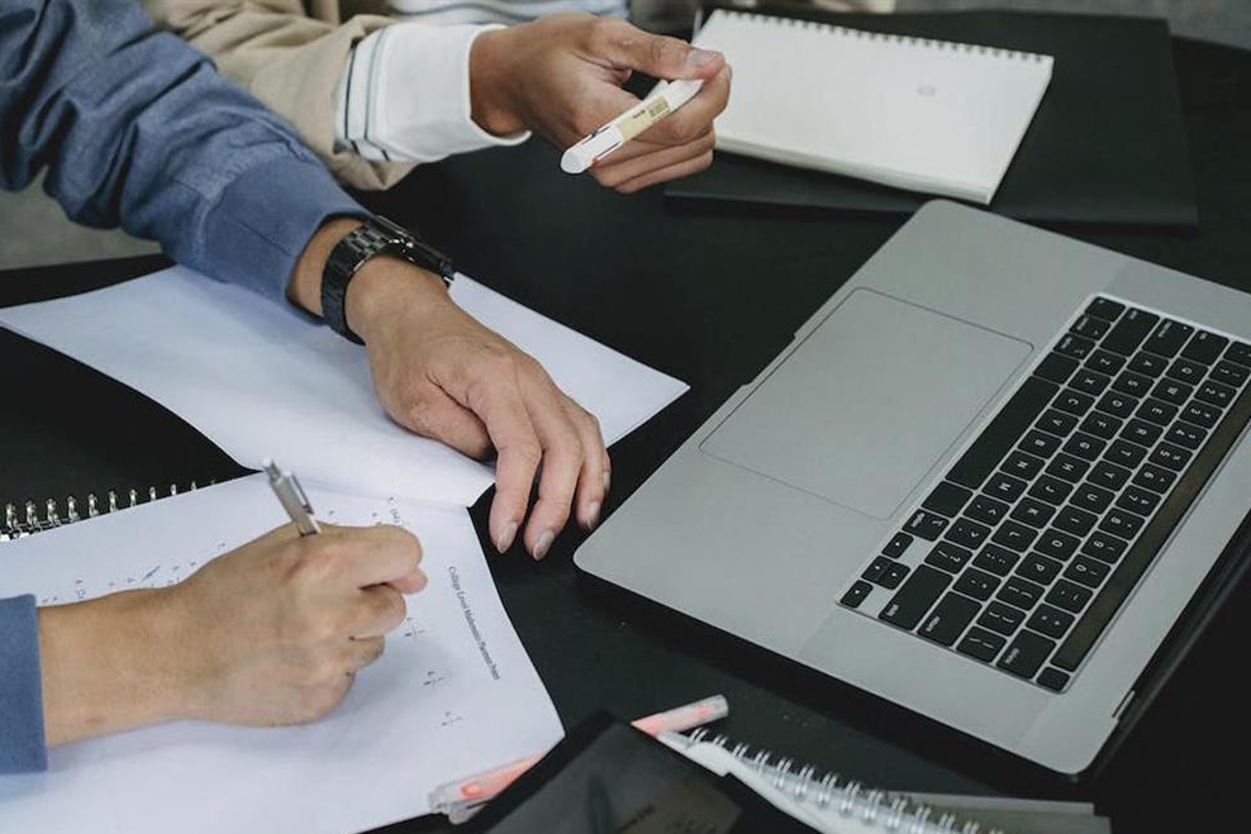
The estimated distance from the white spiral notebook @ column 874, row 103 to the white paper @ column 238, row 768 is 47.1 cm.
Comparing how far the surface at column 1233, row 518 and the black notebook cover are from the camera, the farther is the black notebook cover.
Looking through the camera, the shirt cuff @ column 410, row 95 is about 109.1 cm away.
